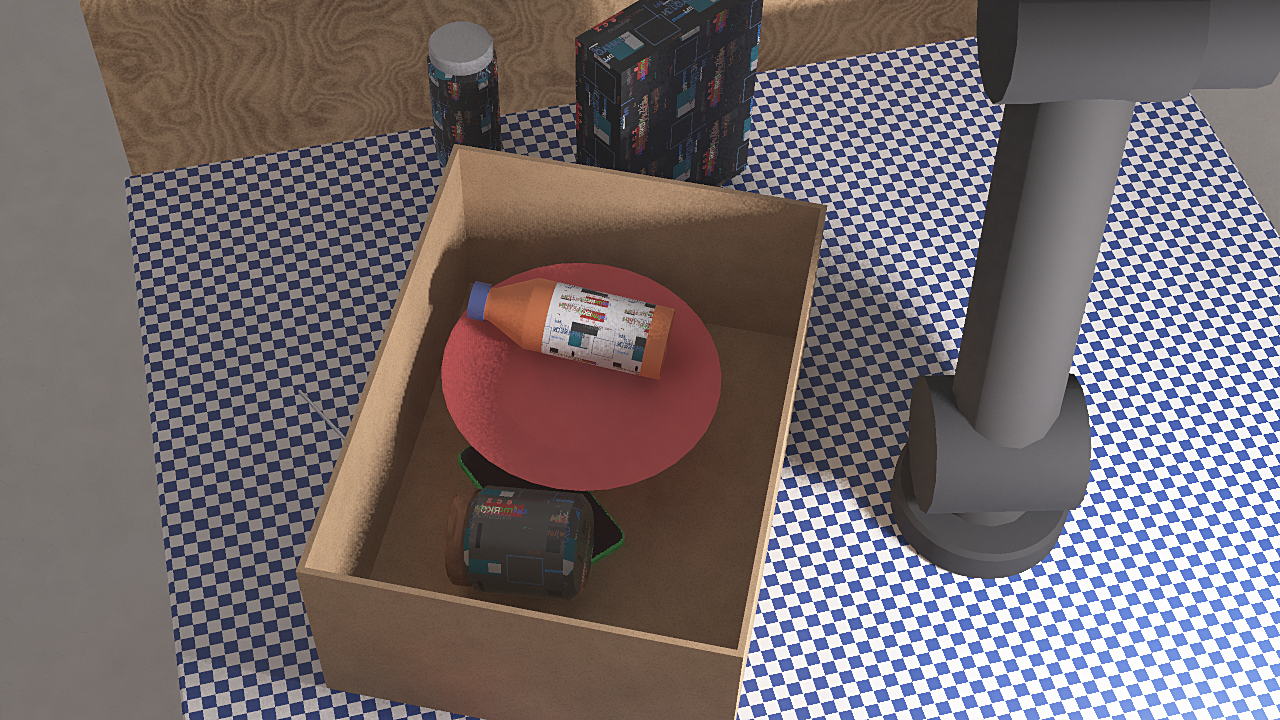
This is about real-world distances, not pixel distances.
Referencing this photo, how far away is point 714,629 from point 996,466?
9.62 inches

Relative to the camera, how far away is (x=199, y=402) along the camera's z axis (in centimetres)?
144.3

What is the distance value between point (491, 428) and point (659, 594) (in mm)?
181

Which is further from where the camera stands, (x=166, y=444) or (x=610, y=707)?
(x=166, y=444)

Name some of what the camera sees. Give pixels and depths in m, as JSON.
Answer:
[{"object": "plate", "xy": [581, 401], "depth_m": 1.362}]

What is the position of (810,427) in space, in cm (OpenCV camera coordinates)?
(14.1, 5.6, 144.1)

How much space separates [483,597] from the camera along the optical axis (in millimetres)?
1335

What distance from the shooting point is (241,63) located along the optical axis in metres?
1.697

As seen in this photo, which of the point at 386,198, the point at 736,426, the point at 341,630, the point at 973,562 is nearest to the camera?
the point at 341,630

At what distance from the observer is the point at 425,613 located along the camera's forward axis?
1.164 meters

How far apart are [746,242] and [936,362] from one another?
207 mm

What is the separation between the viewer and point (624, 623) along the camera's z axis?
1325 millimetres

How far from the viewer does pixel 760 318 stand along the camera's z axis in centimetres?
148.1

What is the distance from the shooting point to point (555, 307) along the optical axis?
1338mm

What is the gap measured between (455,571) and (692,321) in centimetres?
27.7

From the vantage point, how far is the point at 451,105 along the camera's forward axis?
1526 millimetres

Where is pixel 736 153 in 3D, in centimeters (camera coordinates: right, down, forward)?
(8.7, -18.7, 158.2)

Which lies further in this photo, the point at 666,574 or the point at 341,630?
the point at 666,574
